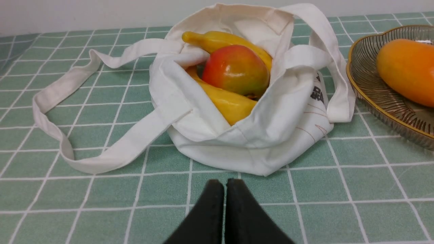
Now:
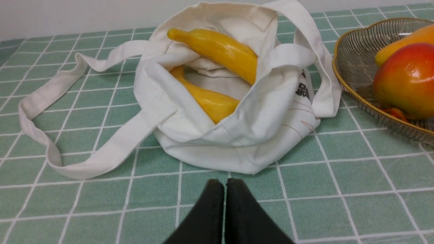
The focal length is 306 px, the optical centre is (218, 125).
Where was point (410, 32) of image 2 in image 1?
[425, 39]
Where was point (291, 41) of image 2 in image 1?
[306, 43]
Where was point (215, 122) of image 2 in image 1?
[230, 124]
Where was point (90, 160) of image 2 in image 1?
[103, 155]
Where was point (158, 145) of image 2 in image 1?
[170, 144]
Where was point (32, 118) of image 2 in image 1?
[45, 112]
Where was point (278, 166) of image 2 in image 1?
[288, 169]
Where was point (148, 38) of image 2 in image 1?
[163, 37]
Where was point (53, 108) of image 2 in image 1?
[65, 103]
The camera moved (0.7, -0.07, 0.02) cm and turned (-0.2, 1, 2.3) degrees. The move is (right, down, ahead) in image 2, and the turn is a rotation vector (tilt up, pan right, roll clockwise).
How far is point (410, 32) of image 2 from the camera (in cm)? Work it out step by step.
Match in image 1: (425, 39)
Lens distortion: small
With the camera's turn undone = (425, 39) rotated by (0.2, -1, -2.3) degrees = (414, 31)
Disparity in x = 414 - 410 = 4 px, too small to triangulate
Depth: about 42.4 cm
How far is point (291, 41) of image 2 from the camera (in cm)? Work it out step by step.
Match in image 1: (306, 43)
Lens distortion: small
With the camera's turn undone = (306, 43) rotated by (0.2, -1, -2.3) degrees = (297, 39)
Disparity in x = 297 - 291 = 6 px, too small to triangulate
Depth: about 47.4 cm
